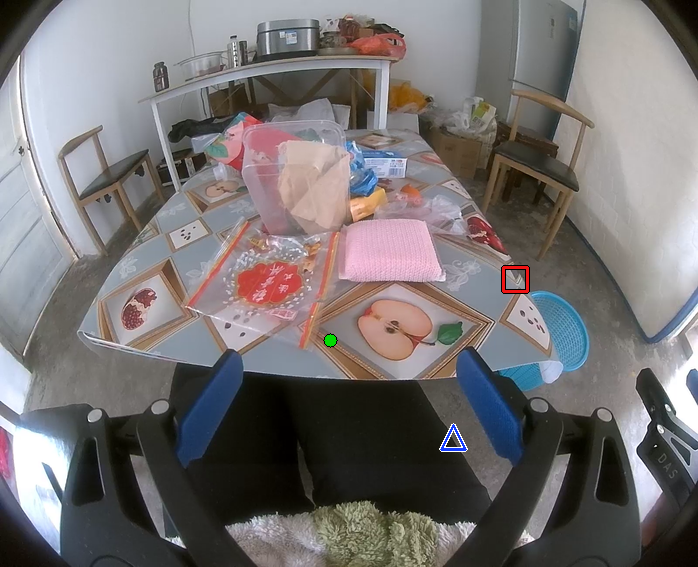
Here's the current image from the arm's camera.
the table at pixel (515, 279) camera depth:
27.8 cm.
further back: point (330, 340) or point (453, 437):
Point (453, 437).
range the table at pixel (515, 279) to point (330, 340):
22.6 cm.
